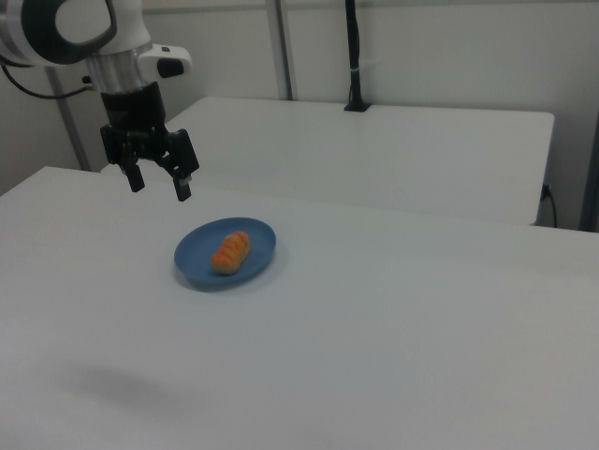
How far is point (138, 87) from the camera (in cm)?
73.0
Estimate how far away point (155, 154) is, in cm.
77.3
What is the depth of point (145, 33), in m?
0.715
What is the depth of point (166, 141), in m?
0.766
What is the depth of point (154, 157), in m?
0.776
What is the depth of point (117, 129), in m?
0.753
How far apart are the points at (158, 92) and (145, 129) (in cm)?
5.3
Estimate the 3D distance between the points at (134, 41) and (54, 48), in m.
0.113
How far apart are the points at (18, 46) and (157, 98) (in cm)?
18.6
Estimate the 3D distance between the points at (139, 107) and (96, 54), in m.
0.080
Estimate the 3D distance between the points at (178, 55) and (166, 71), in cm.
2.5
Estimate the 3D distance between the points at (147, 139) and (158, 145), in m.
0.019
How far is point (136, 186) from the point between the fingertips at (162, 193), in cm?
4.5
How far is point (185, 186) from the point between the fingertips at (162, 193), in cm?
6.0
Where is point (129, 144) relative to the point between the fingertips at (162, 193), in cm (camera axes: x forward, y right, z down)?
-5.4, -3.2, -6.4
